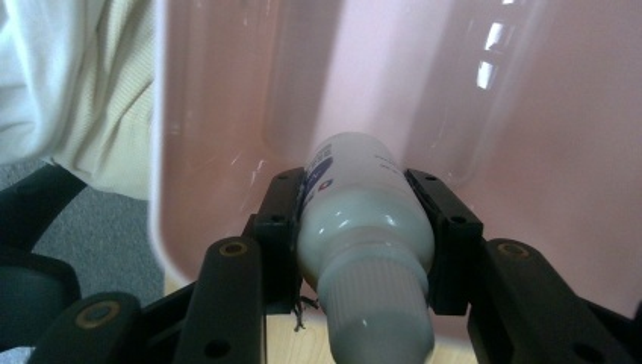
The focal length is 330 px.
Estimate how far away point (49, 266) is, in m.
0.260
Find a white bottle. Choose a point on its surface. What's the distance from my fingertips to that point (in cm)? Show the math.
Where the fingertips would meet: at (346, 201), depth ~ 11.2 cm
White bottle: at (367, 238), depth ~ 6.8 cm
Ahead = object depth - fingertip depth = 6.8 - 11.2 = -4.4 cm
Right of the fingertips ~ 0.1 cm
Down from the fingertips ~ 0.5 cm
Straight-line distance = sqrt(ahead**2 + right**2 + down**2) = sqrt((-4.4)**2 + 0.1**2 + 0.5**2) = 4.4 cm
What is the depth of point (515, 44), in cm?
18.6
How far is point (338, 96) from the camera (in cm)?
20.4
